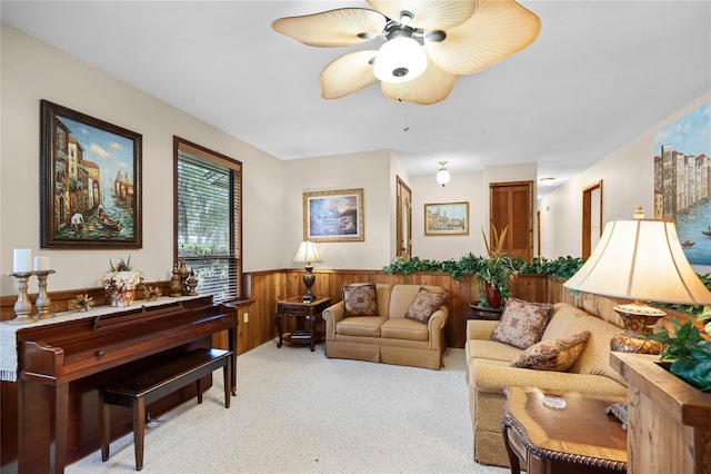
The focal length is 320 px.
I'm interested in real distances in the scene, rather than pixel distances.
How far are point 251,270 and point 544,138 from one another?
407cm

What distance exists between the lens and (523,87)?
8.74 ft

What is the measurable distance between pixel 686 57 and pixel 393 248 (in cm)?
335

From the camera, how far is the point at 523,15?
124cm

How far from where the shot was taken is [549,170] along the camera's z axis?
562 centimetres

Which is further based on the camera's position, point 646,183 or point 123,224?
point 646,183

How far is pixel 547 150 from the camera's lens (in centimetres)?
448

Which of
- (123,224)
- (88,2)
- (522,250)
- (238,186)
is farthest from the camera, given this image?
(522,250)

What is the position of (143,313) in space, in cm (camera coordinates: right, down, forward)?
(-156, 56, 237)

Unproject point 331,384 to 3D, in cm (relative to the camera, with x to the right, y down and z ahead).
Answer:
(-23, 142, 309)

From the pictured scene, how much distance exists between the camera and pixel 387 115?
328 cm

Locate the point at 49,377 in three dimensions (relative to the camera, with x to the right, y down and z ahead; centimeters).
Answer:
(-153, 70, 161)

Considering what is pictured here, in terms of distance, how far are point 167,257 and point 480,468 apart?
2997mm

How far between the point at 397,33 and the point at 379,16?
8.7 inches

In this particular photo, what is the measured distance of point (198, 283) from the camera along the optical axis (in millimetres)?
3506

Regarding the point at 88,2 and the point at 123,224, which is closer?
the point at 88,2

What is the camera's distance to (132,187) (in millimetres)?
2689

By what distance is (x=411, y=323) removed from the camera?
3703mm

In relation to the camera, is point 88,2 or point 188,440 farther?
point 188,440

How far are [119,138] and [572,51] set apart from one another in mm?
3415

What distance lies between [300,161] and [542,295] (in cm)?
380

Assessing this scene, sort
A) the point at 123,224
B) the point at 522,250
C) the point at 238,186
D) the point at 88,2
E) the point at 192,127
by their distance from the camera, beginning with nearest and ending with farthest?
the point at 88,2 → the point at 123,224 → the point at 192,127 → the point at 238,186 → the point at 522,250

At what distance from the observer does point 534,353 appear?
1922 mm
